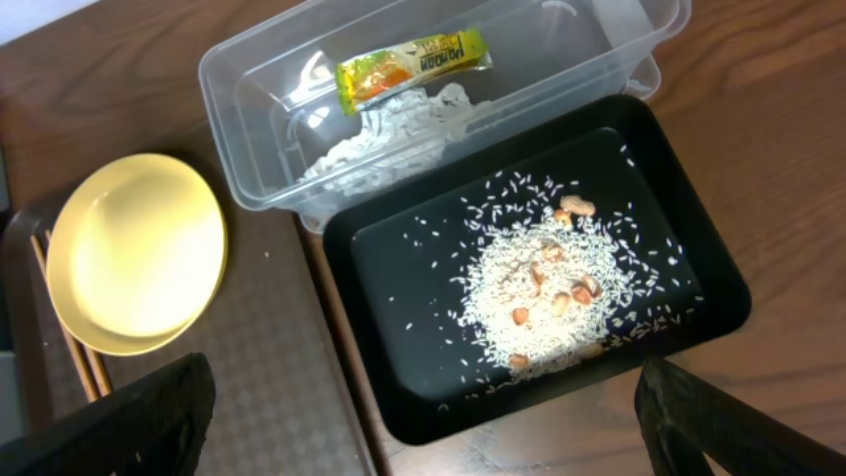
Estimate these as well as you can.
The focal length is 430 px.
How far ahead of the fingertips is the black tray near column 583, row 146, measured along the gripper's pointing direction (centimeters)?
28.7 cm.

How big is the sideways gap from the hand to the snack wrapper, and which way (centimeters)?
Left: 3.6 cm.

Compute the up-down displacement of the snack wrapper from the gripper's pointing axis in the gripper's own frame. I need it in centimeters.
Up: 4.6 cm.

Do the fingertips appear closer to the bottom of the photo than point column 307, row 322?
Yes.

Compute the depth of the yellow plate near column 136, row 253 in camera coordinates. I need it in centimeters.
41.2 cm.

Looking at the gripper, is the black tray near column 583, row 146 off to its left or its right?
Right.

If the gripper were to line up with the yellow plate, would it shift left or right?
Left.

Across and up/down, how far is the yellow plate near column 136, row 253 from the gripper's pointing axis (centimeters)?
Left: 27.5 cm, down: 11.5 cm.

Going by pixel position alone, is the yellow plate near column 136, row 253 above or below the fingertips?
Above.

